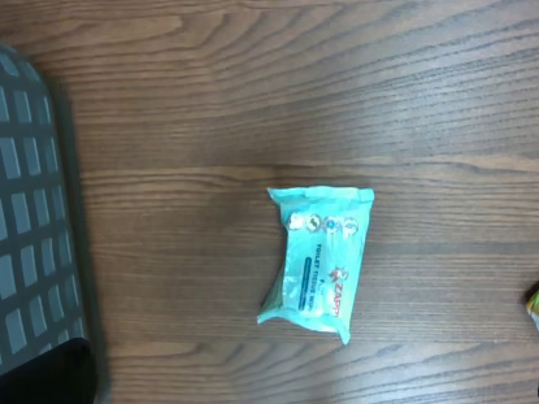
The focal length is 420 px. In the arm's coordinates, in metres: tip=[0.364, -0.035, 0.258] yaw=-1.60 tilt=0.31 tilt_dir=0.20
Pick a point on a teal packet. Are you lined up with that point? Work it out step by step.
Teal packet: pixel (325, 212)
Going straight down, the gripper lands at: (333, 207)
Error right in the image ≈ -0.006 m
Error up in the image ≈ -0.004 m
Image right, in the arm's axes = (cos(yaw), sin(yaw)) = (cos(-1.60), sin(-1.60)) = (-0.029, -1.000)
Image up, in the arm's axes = (-sin(yaw), cos(yaw)) = (1.000, -0.029)
Move = error right × image right + error up × image up = -0.006 × (-0.029, -1.000) + (-0.004) × (1.000, -0.029) = (-0.004, 0.006) m
Goal = tip + move = (0.364, -0.035) + (-0.004, 0.006) = (0.360, -0.029) m
Length of the move = √((-0.004)² + 0.006²) = 0.007 m
Lined up (within 0.02 m)? 0.007 < 0.02, so yes
